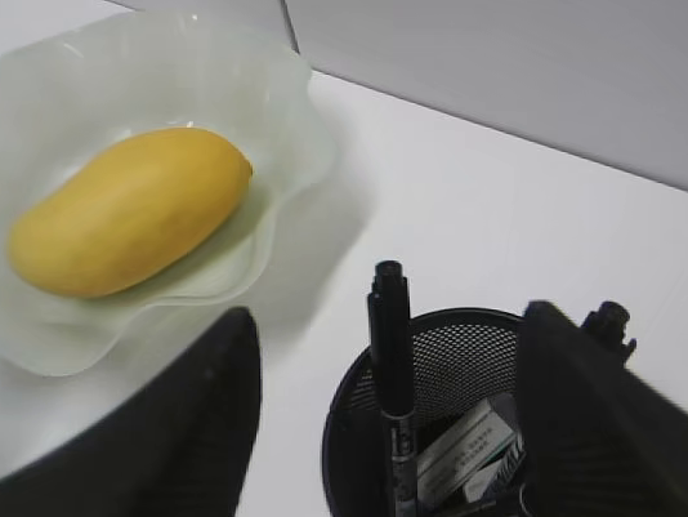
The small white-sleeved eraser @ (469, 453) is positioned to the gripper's right.
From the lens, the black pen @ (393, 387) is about 14.8 cm away.
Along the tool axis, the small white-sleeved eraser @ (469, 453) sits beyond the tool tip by 6.2 cm.
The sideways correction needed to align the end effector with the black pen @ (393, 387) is 0.1 cm right.
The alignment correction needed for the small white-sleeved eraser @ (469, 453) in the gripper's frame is 2.8 cm right and 8.6 cm down.
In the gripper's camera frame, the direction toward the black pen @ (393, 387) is down.
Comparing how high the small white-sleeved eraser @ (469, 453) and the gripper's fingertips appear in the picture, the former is lower.
